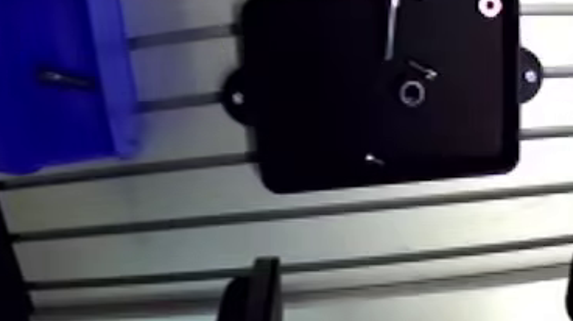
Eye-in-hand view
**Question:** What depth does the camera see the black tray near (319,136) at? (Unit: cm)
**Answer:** 45.0 cm

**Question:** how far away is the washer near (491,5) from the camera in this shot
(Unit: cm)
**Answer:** 41.5 cm

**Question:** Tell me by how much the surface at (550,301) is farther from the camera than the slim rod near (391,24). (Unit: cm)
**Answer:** 7.2 cm

